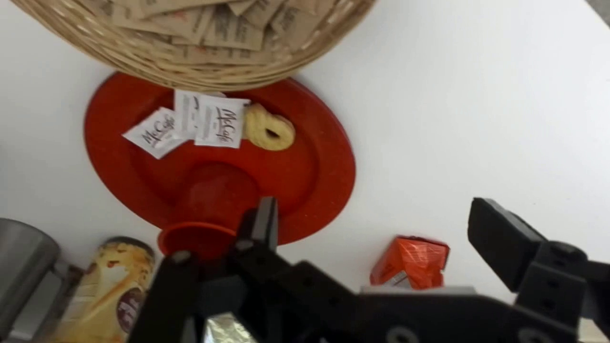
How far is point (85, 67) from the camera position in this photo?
0.30 m

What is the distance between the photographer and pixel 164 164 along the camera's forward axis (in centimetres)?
36.5

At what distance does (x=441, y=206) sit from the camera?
399mm

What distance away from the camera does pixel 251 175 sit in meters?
0.37

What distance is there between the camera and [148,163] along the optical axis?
0.36 meters

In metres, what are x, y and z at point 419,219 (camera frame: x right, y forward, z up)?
(0.136, 0.418, -0.056)

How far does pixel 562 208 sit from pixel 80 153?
52.9 centimetres

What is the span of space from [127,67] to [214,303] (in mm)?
173

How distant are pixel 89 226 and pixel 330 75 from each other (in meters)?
0.38

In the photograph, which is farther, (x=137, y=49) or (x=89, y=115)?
(x=89, y=115)

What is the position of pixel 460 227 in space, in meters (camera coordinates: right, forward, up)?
(0.189, 0.425, -0.067)

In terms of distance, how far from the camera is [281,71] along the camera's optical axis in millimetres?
219

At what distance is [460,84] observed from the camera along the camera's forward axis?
29.2 centimetres

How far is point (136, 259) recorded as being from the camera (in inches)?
18.26

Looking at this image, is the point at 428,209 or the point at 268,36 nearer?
the point at 268,36

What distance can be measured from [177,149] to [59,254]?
0.32 metres

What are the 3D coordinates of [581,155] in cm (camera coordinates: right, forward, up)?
(26.8, 33.9, 1.7)

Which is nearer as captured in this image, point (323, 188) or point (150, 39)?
point (150, 39)

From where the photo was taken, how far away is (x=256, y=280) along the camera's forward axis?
3.96 inches

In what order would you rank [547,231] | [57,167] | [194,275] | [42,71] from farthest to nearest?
[547,231] > [57,167] > [42,71] > [194,275]

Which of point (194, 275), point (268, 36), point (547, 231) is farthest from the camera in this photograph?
point (547, 231)

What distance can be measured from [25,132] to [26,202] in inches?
5.10

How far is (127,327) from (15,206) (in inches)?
8.19
